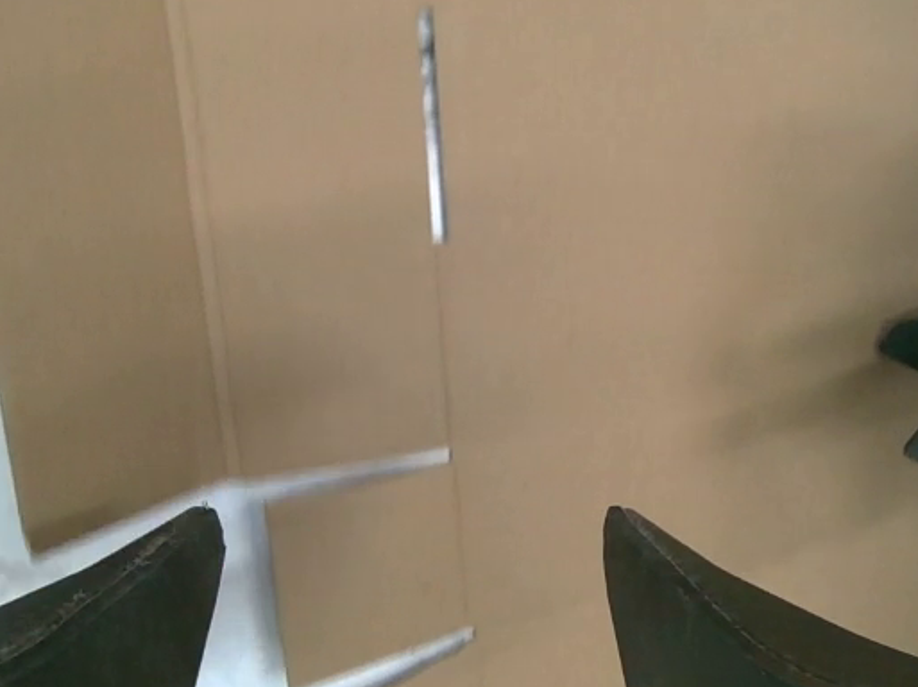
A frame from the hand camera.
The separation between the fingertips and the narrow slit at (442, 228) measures 10 cm.
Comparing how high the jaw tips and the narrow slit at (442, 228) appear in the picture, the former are lower.
